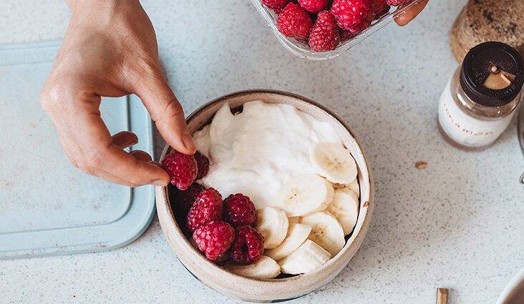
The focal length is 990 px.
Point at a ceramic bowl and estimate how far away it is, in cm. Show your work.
Location: (269, 285)
Edges: (228, 296), (321, 105)
Size in pixels = sqrt((321 - 228)^2 + (296 - 105)^2) = 212 px
Real size ≈ 13.0 cm
Distance = focal length * real size / size in pixels = 990 * 13.0 / 212 = 60.7 cm
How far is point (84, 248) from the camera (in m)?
0.66
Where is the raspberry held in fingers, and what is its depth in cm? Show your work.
Location: (180, 169)
Edges: (172, 152), (189, 185)
Size in pixels = sqrt((189 - 172)^2 + (185 - 152)^2) = 37 px
Real size ≈ 2.2 cm
Distance = focal length * real size / size in pixels = 990 * 2.2 / 37 = 58.9 cm
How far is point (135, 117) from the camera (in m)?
0.69
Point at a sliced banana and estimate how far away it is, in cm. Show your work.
Location: (304, 195)
Edges: (275, 202), (332, 188)
Size in pixels = sqrt((332 - 275)^2 + (202 - 188)^2) = 59 px
Real size ≈ 3.7 cm
Distance = focal length * real size / size in pixels = 990 * 3.7 / 59 = 62.1 cm
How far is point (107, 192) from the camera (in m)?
0.67
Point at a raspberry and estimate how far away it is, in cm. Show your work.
Location: (183, 201)
Edges: (178, 224), (193, 182)
Size in pixels = sqrt((193 - 178)^2 + (224 - 182)^2) = 45 px
Real size ≈ 2.8 cm
Distance = focal length * real size / size in pixels = 990 * 2.8 / 45 = 61.6 cm
